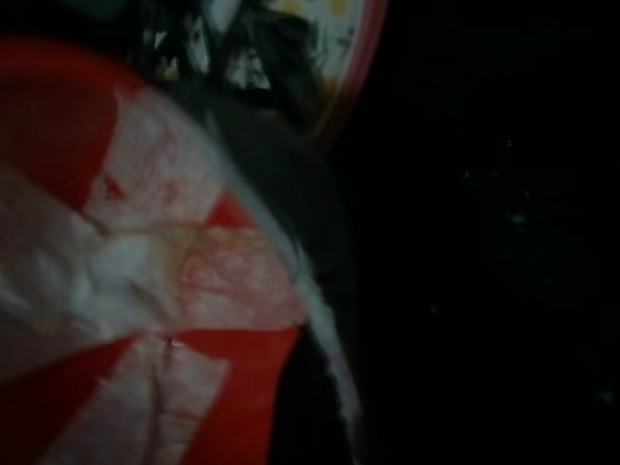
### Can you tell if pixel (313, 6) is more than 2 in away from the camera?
Yes

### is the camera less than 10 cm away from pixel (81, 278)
No

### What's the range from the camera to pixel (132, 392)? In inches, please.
5.7

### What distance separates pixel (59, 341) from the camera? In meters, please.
0.147

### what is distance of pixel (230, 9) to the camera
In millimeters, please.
154

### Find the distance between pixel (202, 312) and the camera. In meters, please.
0.142

